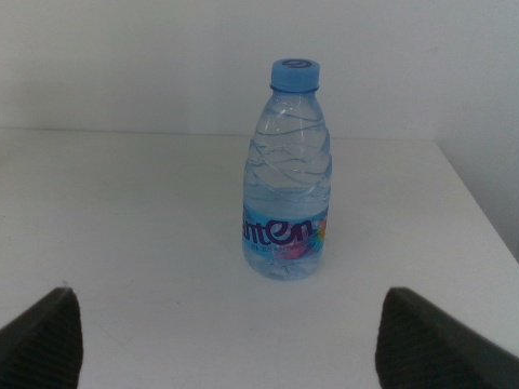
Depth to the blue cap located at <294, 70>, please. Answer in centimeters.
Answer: 31.3 centimeters
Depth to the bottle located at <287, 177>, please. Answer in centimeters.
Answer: 34.1 centimeters
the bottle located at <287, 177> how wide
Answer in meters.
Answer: 0.061 meters
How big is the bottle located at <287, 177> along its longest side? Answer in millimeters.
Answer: 164 millimeters
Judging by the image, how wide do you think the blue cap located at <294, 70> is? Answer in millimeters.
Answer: 30 millimeters
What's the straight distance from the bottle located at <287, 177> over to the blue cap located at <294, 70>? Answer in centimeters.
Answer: 7.3 centimeters
